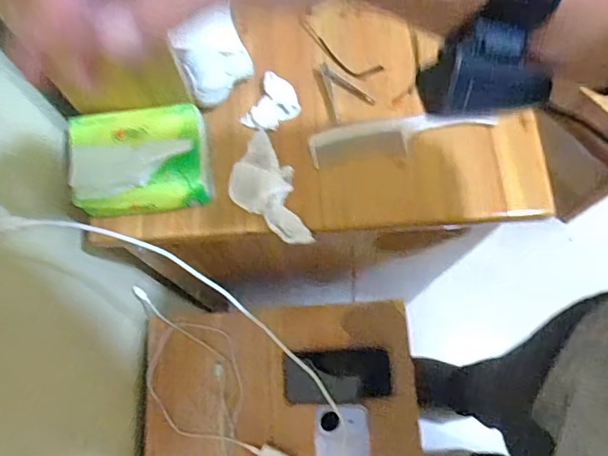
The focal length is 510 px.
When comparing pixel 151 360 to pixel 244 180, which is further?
pixel 151 360

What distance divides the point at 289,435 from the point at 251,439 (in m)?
0.054

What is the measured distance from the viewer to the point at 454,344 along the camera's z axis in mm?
1202

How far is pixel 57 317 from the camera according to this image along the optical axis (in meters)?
0.568

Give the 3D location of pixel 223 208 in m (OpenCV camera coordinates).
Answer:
(-0.088, -0.021, 0.555)

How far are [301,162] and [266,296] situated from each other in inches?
26.13

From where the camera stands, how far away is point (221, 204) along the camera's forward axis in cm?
55.7

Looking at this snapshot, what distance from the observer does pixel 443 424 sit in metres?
1.188

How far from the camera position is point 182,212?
0.560 m

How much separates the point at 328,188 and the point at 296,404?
0.353 meters

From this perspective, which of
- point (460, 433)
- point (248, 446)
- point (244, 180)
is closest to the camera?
point (244, 180)

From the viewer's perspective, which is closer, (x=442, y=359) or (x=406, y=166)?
(x=406, y=166)

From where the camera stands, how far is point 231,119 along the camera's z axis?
1.950ft

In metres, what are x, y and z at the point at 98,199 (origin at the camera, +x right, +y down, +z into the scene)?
(-0.209, -0.029, 0.516)

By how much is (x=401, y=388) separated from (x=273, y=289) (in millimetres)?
504

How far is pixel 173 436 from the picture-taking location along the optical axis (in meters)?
0.735

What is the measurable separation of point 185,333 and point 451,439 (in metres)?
0.741

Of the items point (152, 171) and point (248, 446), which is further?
point (248, 446)

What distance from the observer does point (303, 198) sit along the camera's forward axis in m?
0.559

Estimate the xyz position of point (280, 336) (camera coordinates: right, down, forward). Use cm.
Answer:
(-3.4, 16.0, 74.9)

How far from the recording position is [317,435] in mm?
729

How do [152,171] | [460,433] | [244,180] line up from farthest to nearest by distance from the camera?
1. [460,433]
2. [244,180]
3. [152,171]

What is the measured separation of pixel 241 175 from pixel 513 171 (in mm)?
303
